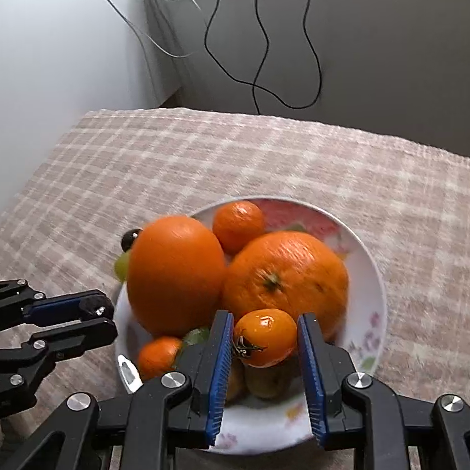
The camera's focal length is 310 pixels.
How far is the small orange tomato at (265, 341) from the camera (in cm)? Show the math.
True size ~ 2.5 cm
Edge pixels: (265, 308), (265, 367)
Size in the image = 367 - 308 = 59 px
Depth = focal length * true size / size in the image = 310 * 2.5 / 59 = 13.1 cm
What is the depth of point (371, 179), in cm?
27.0
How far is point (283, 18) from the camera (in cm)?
46.3
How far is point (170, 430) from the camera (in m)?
0.065
